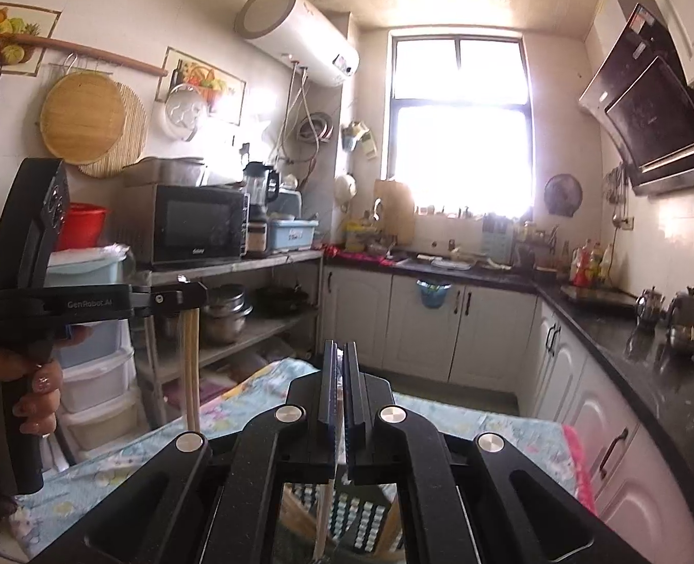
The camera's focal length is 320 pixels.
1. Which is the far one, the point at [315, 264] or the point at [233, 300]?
The point at [315, 264].
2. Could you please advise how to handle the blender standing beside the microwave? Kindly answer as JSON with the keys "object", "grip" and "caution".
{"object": "blender", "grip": "Hold it steadily by the base and keep it upright", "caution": "Make sure it is unplugged and avoid knocking the jar against the microwave"}
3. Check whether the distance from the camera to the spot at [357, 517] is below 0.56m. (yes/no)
Yes.
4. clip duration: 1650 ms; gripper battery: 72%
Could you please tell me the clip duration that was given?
1650 ms
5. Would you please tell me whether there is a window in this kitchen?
Yes, there is.
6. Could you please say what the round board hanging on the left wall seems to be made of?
It seems to be wood.
